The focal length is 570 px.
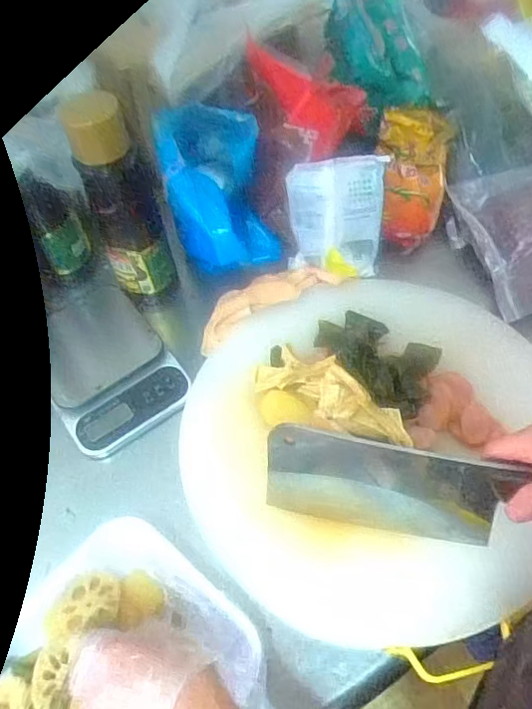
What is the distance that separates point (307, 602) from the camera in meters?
0.537

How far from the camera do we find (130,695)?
37.9 cm

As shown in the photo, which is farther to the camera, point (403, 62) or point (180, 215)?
point (403, 62)

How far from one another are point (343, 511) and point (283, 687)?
0.524 ft

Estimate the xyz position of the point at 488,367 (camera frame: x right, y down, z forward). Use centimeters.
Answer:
(25.4, 1.5, 64.9)

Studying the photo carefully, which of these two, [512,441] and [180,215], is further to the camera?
[180,215]

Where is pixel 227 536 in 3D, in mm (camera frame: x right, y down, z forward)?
(-39, 185, 580)

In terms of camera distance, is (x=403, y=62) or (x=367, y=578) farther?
(x=403, y=62)

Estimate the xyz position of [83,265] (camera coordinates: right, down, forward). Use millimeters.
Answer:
(-234, -114, 728)

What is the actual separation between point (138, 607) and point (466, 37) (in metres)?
0.920

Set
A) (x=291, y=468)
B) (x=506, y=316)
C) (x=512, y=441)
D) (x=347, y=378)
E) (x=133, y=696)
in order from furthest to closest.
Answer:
(x=506, y=316) → (x=347, y=378) → (x=291, y=468) → (x=512, y=441) → (x=133, y=696)

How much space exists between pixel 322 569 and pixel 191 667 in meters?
0.201

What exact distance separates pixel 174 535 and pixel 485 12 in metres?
1.078

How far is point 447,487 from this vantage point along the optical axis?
49.0 centimetres

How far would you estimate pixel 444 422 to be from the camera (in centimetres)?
59.8

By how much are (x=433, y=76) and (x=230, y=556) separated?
68.6 centimetres

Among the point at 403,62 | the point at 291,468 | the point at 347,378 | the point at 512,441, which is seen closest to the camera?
the point at 512,441

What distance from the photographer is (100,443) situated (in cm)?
61.9

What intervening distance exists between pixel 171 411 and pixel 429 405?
0.281 meters

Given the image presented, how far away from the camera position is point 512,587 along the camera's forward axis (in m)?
0.503

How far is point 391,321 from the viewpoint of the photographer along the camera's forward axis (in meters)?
0.693

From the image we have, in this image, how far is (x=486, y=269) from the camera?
763 millimetres

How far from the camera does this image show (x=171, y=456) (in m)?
0.621
